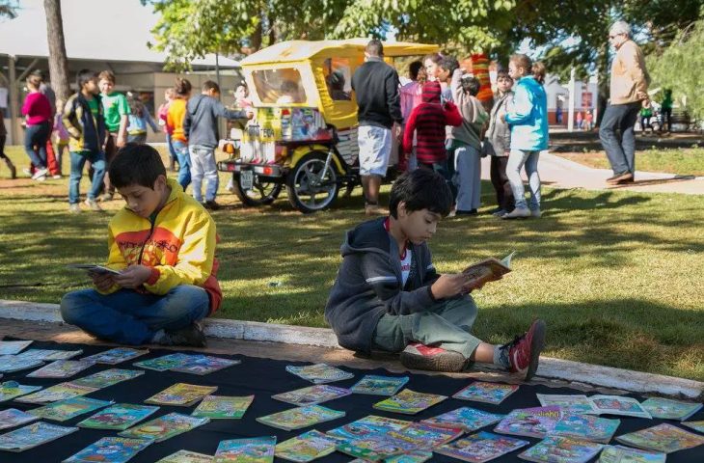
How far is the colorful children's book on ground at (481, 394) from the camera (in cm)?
421.1
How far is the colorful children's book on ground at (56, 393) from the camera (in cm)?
427.3
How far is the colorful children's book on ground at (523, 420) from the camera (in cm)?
379.5
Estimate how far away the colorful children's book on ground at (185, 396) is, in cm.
421.1
